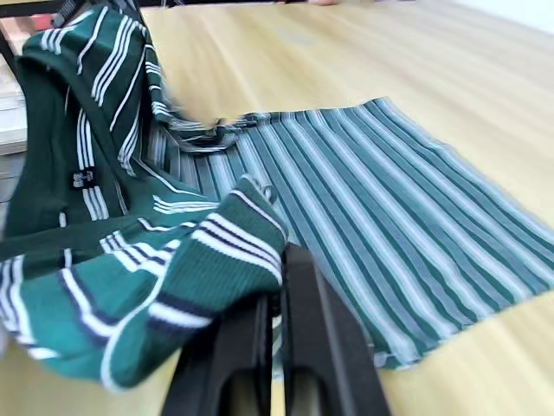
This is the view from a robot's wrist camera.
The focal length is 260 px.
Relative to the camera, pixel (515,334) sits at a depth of 16 cm.
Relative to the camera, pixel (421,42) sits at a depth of 54 cm.
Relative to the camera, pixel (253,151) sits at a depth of 29 cm.
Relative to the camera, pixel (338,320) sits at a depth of 6 cm.
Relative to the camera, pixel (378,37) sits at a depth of 56 cm.
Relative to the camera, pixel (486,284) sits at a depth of 19 cm.
